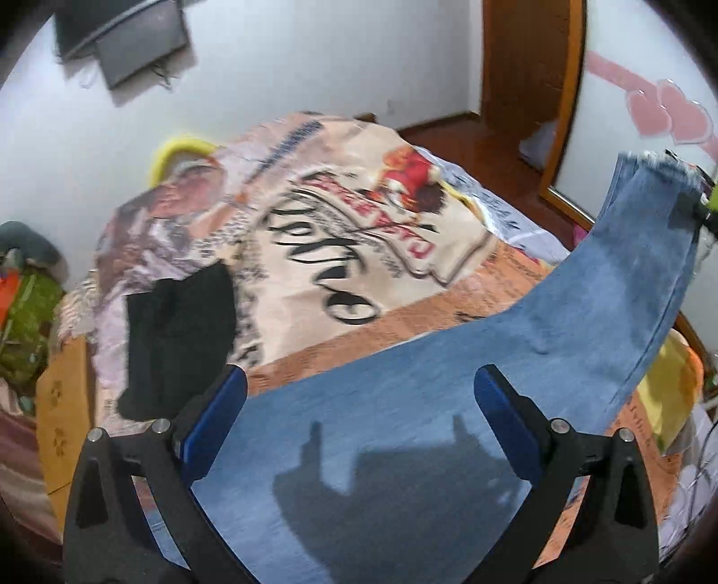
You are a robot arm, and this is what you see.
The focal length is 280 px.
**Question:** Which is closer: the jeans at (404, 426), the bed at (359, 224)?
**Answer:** The jeans

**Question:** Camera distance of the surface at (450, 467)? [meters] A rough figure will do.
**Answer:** 0.16 meters

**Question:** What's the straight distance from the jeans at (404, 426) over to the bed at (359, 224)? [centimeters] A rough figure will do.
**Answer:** 27 centimeters

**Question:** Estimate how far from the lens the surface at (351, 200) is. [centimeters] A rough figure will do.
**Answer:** 39 centimeters

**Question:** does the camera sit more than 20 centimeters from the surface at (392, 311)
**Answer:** Yes

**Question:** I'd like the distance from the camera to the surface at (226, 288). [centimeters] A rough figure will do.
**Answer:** 40 centimeters

